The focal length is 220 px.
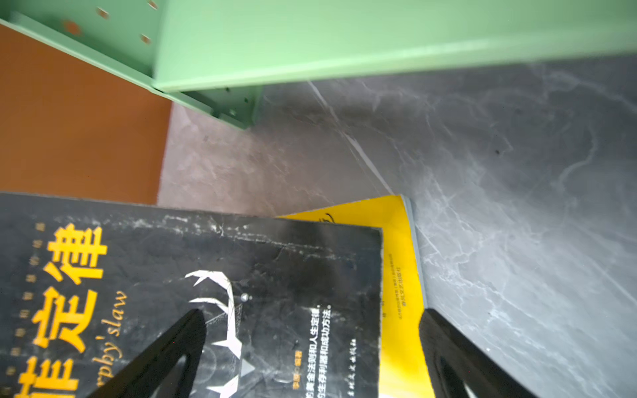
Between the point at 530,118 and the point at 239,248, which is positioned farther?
the point at 530,118

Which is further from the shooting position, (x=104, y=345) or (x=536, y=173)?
(x=536, y=173)

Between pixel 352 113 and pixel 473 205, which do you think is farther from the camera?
pixel 352 113

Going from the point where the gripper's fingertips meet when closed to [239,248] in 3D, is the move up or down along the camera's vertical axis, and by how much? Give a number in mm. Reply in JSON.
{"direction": "up", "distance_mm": 22}

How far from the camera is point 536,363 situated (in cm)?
14.1

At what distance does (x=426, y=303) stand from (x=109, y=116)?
560 millimetres

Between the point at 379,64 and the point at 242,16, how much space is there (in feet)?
0.346

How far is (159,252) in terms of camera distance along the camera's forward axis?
120 mm

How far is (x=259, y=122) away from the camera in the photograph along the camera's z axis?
310 millimetres

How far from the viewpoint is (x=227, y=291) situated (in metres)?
0.120

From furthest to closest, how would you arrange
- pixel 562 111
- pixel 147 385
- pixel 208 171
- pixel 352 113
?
pixel 208 171
pixel 352 113
pixel 562 111
pixel 147 385

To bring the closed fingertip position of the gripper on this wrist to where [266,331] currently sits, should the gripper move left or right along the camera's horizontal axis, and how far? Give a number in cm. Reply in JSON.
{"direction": "left", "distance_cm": 2.2}

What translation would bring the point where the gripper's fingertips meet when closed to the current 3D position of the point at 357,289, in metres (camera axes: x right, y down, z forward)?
(0.026, -0.001, 0.028)

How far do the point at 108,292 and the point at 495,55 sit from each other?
19.1cm

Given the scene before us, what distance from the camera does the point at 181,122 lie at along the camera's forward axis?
0.437 m

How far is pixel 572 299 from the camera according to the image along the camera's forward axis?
13.6 cm

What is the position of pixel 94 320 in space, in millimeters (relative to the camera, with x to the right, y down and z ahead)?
(-110, 61, 114)

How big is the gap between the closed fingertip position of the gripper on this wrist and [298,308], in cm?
2.8

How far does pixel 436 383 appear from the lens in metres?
0.082

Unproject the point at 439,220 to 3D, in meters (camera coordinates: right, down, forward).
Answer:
(0.103, 0.021, 0.179)

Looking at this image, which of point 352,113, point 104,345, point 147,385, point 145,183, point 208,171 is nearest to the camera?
point 147,385

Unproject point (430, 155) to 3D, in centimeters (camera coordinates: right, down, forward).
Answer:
(10.0, -2.9, 18.8)

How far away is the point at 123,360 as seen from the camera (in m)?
0.113

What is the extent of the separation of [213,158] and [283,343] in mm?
309

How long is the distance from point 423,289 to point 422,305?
12 mm

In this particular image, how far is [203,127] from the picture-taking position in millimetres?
389

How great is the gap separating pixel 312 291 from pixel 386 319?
9.1 centimetres
